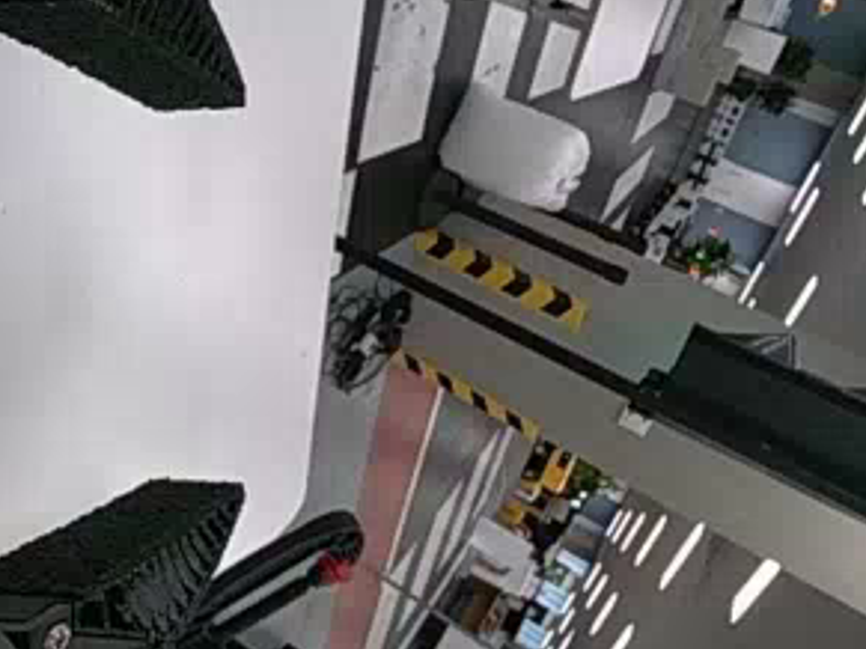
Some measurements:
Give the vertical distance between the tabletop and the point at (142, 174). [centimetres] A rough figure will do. 0
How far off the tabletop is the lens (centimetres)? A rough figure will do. 33
